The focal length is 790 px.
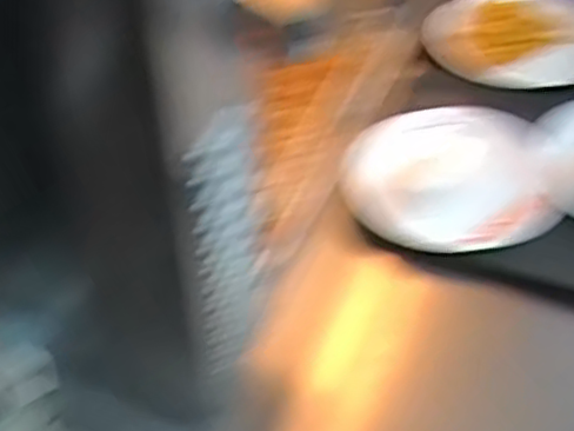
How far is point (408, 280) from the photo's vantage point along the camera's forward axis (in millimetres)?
910

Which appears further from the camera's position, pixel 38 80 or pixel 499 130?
pixel 499 130

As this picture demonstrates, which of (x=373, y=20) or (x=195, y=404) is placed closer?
(x=195, y=404)

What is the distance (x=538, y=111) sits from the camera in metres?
0.99

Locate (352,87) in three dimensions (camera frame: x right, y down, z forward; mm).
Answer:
(81, -158, 977)

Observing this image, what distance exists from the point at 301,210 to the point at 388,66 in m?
0.25

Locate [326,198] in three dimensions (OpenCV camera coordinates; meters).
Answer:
(0.044, -0.019, 0.882)

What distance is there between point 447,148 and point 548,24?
33.3 cm

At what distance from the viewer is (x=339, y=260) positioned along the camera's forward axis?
35.82 inches

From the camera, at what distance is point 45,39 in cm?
58.5

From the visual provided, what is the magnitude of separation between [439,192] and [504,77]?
25.1 cm

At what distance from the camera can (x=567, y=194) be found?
0.89 metres

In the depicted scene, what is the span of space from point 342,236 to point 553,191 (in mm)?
240

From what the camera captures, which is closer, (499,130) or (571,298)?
(571,298)

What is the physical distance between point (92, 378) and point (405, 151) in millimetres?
440

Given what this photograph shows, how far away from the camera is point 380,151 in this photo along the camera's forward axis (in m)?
0.93

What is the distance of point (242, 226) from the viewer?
0.66 meters

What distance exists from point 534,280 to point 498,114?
22.6 centimetres

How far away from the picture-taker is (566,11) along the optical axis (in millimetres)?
1122

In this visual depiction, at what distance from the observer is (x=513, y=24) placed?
1175mm

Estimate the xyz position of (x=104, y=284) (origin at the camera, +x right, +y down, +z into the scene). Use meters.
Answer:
(-0.166, 0.062, 0.710)

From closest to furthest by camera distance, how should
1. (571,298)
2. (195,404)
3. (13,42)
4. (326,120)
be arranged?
(13,42) → (195,404) → (571,298) → (326,120)

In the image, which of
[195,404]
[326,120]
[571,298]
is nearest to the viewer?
[195,404]
